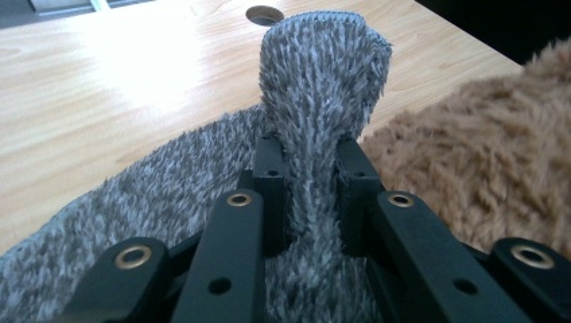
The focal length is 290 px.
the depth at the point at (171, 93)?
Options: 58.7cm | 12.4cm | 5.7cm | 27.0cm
27.0cm
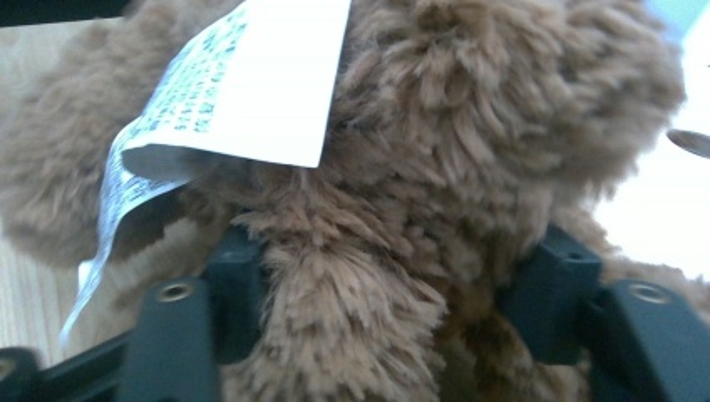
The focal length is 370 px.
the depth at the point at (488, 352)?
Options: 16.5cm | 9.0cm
9.0cm
